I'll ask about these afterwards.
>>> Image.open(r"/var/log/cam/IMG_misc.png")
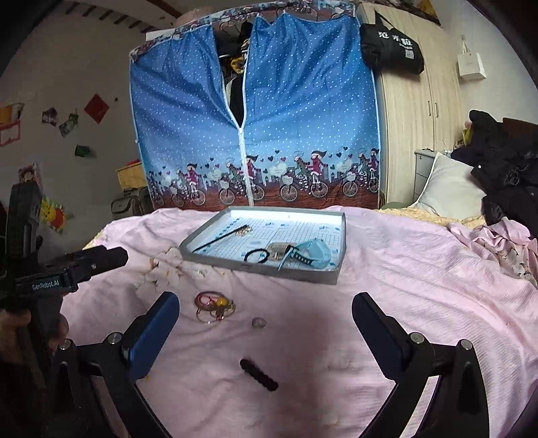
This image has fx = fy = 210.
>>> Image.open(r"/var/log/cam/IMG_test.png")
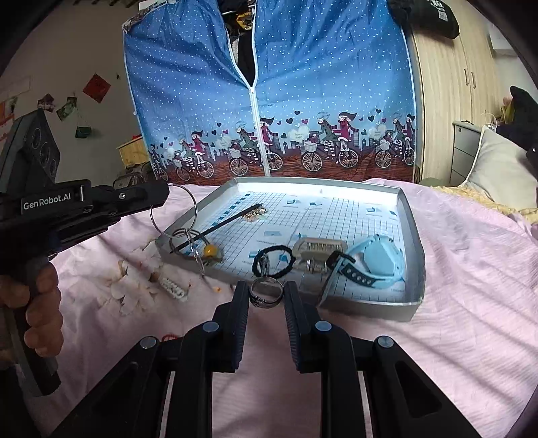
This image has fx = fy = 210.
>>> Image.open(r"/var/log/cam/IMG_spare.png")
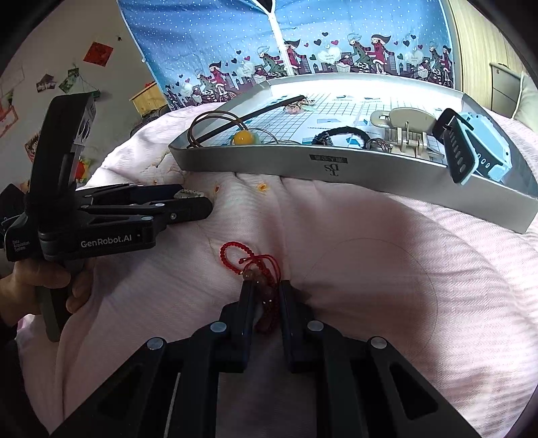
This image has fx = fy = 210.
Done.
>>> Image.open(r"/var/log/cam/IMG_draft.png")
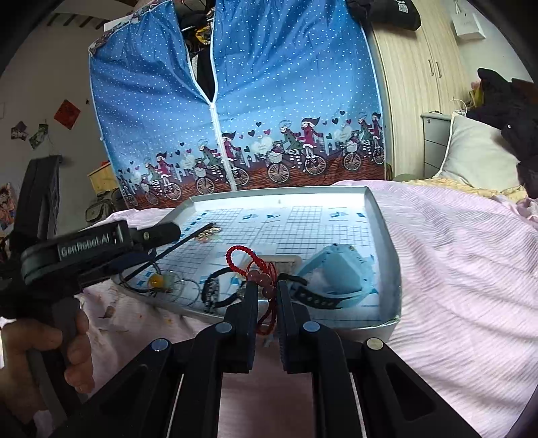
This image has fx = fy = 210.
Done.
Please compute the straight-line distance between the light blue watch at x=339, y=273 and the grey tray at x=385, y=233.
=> I get 8.9 cm.
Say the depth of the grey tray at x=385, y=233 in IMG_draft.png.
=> It's roughly 20.0 cm from the lens.
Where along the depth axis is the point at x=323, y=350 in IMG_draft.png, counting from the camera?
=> Somewhere near 6.3 cm.
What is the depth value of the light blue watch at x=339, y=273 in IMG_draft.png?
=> 15.9 cm from the camera.
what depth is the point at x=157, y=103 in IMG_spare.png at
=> I'd say 110.8 cm.
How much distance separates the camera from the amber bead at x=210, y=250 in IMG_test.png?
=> Maybe 26.3 cm.
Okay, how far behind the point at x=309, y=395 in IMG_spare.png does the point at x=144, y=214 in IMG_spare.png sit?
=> Roughly 5.7 cm.
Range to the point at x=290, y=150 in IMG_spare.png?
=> That's 12.3 cm.
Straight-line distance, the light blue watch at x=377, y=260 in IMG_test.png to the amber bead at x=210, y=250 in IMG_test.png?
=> ~19.9 cm
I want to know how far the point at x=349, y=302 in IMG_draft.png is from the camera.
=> Close to 14.5 cm.
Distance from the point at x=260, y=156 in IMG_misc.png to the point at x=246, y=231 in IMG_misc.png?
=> 66.8 cm or so.
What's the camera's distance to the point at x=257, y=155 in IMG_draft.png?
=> Estimated at 87.2 cm.
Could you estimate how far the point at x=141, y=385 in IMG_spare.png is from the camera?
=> The point at x=141, y=385 in IMG_spare.png sits about 4.3 cm away.
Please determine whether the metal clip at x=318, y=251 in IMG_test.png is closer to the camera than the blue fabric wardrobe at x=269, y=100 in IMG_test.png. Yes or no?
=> yes
